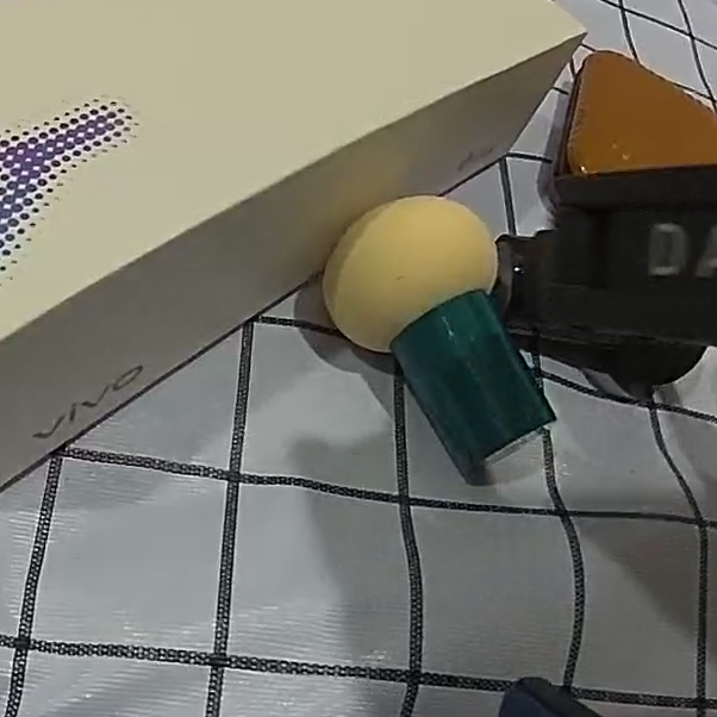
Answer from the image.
* **the sponge puff at pixel (412, 255) aperture needed:** 0.9 inches
* **nearer to lens (the white box at pixel (36, 153) / the sponge puff at pixel (412, 255)):** The white box
